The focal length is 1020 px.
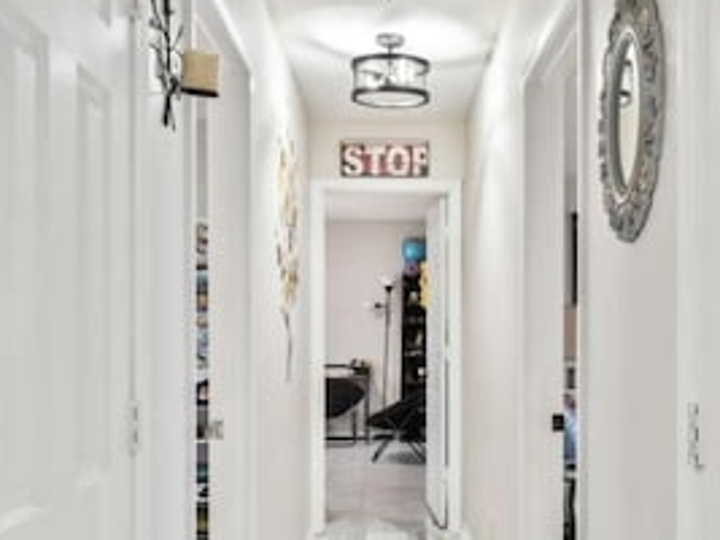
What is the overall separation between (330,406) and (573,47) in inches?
320

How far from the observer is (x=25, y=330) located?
1.32 meters

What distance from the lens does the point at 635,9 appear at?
1941 millimetres

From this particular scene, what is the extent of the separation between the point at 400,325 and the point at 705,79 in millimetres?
10092

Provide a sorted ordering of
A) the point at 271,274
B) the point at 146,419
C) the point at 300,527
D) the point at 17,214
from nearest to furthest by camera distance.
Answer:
the point at 17,214 → the point at 146,419 → the point at 271,274 → the point at 300,527

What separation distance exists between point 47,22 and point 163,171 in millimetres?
687

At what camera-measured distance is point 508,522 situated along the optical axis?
398 centimetres

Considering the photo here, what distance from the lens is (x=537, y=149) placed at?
3.66m

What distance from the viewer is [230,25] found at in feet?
10.0

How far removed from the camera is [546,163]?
365 cm

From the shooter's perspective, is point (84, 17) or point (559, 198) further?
point (559, 198)

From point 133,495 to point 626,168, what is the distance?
1127mm

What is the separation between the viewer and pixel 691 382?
1533 mm

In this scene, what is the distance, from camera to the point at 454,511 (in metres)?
6.12

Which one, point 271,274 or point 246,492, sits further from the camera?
point 271,274

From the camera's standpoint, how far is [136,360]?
1899mm

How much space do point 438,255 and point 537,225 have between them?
280cm

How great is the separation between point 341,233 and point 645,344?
32.2 feet

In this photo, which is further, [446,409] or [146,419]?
[446,409]

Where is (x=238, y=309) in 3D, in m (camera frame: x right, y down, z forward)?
(-0.39, 0.14, 3.40)

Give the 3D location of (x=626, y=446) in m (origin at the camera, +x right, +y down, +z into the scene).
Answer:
(0.54, 0.36, 1.99)

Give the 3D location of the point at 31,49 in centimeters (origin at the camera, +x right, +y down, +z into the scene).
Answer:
(-42, -28, 137)

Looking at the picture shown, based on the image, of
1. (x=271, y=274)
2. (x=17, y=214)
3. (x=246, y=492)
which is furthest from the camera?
(x=271, y=274)
